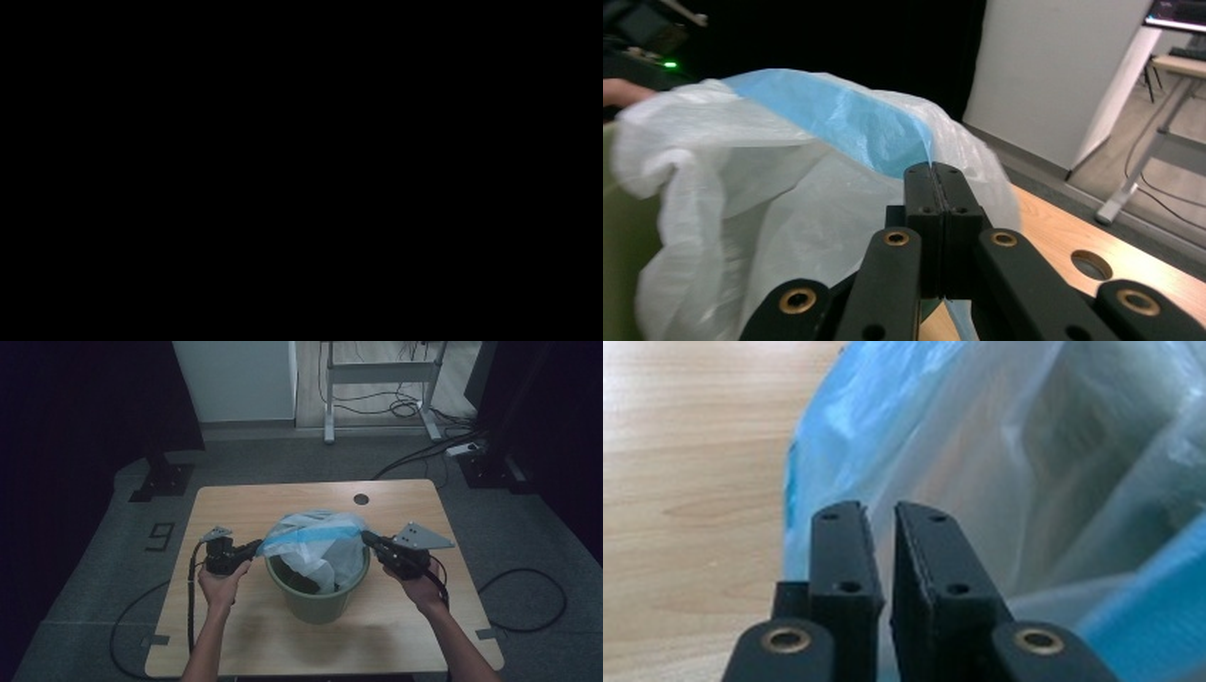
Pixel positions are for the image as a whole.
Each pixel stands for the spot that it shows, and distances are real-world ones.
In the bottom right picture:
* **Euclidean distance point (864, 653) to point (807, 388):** 0.375 m
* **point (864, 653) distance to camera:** 0.081 m
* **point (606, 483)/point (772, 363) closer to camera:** point (606, 483)
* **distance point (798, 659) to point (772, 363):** 0.397 m
